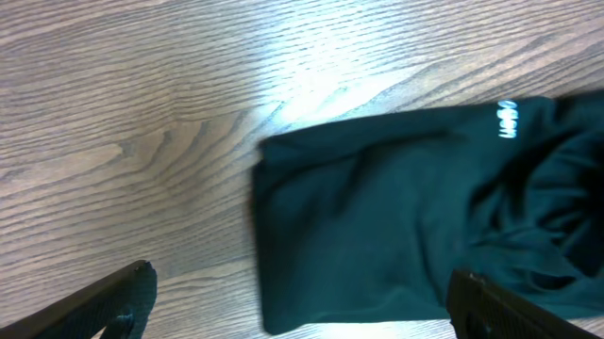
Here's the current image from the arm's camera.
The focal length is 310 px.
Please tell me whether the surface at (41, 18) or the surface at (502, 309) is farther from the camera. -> The surface at (41, 18).
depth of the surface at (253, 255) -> 27.0 centimetres.
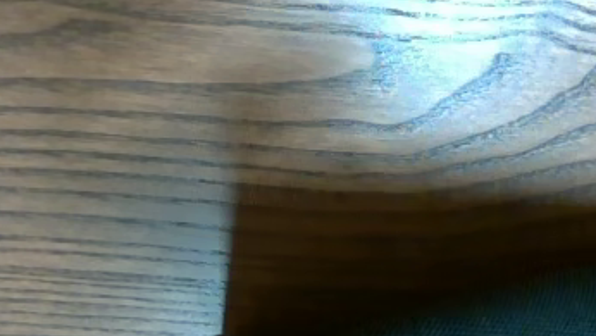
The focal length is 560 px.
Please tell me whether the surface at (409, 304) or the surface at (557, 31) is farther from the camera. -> The surface at (409, 304).
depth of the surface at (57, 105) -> 16.5 centimetres.
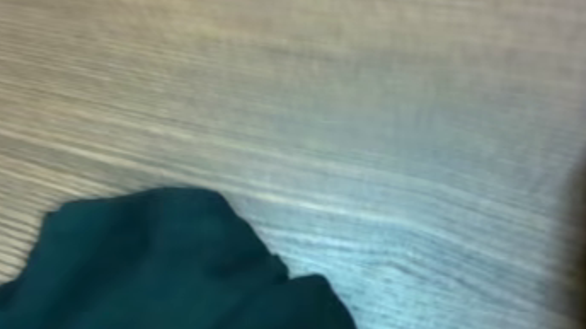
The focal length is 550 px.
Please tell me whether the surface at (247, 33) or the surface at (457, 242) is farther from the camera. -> The surface at (247, 33).
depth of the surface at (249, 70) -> 28.9 centimetres.
